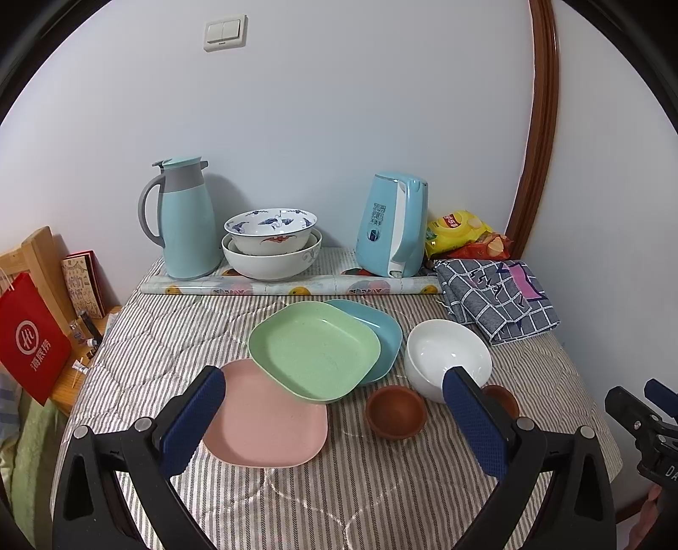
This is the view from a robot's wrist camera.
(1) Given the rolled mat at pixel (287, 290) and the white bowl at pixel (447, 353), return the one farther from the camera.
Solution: The rolled mat
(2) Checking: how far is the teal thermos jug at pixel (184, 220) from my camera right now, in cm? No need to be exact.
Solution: 41 cm
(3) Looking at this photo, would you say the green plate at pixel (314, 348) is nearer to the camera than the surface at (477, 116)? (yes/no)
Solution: Yes
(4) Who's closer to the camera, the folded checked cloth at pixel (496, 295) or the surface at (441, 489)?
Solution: The surface at (441, 489)
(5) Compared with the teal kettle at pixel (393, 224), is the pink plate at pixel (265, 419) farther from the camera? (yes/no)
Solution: No
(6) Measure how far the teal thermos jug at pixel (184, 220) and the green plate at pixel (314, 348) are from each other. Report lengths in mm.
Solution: 337 mm
